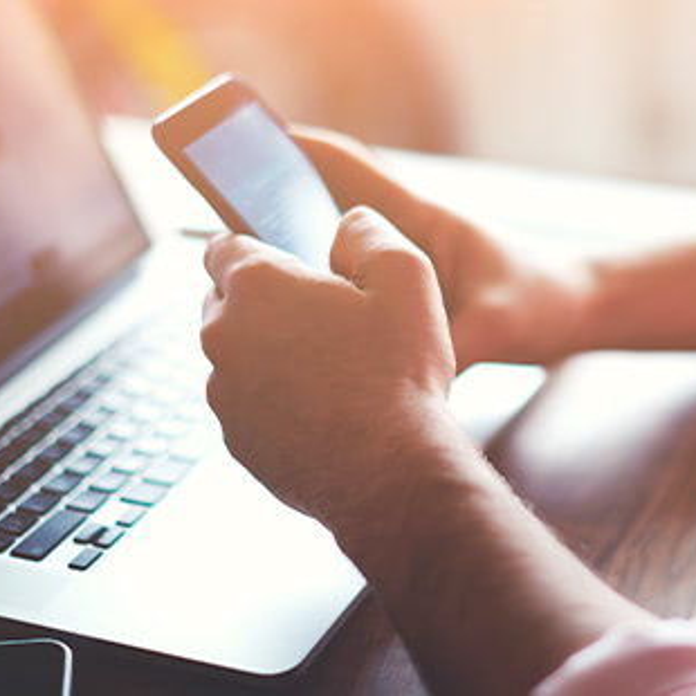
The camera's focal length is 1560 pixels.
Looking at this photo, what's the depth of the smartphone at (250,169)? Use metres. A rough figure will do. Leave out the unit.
0.61

